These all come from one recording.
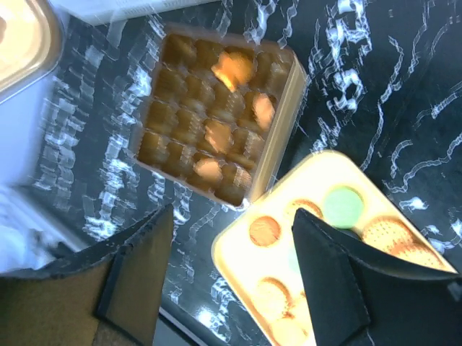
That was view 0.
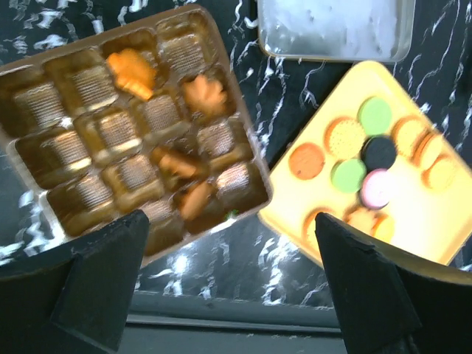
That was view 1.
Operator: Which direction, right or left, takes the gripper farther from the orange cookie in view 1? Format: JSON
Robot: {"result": "left"}
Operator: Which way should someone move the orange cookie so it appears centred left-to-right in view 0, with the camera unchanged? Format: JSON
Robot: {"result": "left"}
